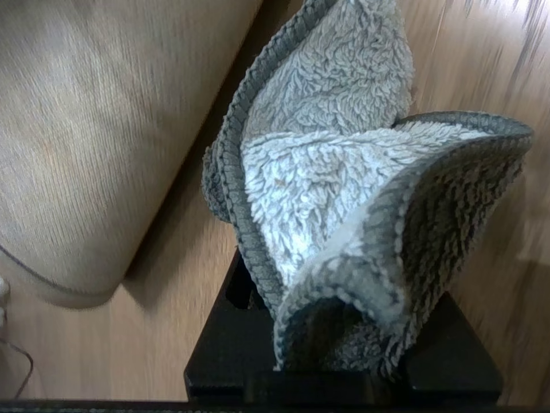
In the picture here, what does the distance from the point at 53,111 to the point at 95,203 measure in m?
0.079

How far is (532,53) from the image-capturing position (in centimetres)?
13.9

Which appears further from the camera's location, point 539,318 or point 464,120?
point 539,318

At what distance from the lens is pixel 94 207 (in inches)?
12.20

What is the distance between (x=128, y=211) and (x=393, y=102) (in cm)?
27.1

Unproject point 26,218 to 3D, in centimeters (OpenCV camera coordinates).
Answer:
(-20.3, 1.0, 31.0)

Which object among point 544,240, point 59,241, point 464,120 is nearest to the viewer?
point 464,120

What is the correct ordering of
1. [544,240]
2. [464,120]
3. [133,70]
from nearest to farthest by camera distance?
[464,120] < [544,240] < [133,70]

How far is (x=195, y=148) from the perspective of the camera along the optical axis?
0.343m

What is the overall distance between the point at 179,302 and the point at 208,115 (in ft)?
0.628

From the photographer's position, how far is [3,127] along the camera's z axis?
27.0 centimetres

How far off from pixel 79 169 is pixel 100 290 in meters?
0.150

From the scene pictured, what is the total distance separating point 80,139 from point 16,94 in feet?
0.151

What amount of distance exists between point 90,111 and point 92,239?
0.399ft

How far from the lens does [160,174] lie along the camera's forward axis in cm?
31.7

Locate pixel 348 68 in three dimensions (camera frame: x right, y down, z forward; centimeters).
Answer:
(2.3, -4.3, 11.4)

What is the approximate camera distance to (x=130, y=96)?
0.258 m

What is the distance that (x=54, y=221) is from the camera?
1.025 ft

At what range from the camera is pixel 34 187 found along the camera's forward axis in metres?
0.295

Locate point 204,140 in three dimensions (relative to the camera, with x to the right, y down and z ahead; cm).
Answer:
(-6.2, -5.8, 33.1)

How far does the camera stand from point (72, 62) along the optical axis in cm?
24.1

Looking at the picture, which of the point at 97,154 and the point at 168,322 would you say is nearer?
the point at 97,154

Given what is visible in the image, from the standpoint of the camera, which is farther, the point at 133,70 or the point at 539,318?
the point at 133,70
